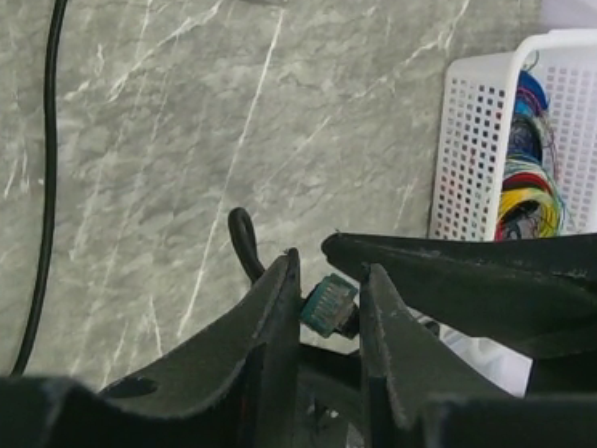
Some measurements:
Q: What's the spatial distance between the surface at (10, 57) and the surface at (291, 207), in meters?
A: 0.257
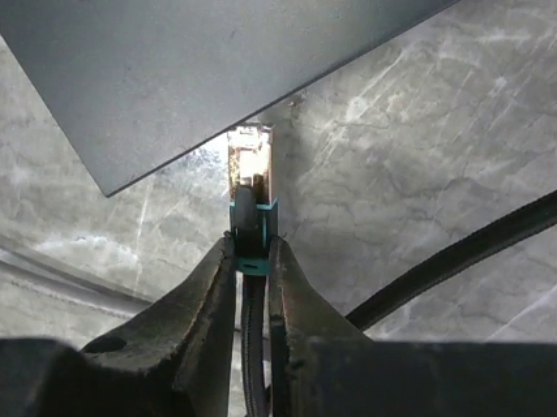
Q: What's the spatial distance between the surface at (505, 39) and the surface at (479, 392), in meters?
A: 0.116
